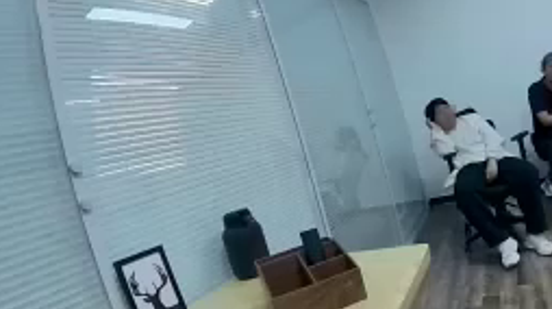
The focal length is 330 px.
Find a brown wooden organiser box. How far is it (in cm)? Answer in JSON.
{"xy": [303, 292], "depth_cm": 62.5}
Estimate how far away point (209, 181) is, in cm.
115.9
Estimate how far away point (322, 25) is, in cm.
220.0
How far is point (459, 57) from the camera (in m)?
2.94
